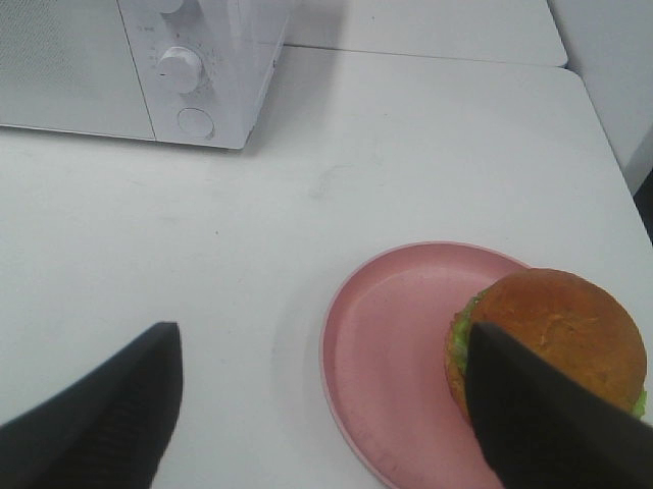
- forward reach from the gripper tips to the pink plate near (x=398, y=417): 7.0 inches.
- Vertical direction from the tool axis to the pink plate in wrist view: Down.
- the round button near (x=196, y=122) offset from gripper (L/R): 4.8 inches to the left.
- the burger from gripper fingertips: 8.8 inches.
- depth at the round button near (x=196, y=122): 20.0 inches.
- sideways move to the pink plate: 2.1 inches to the right.
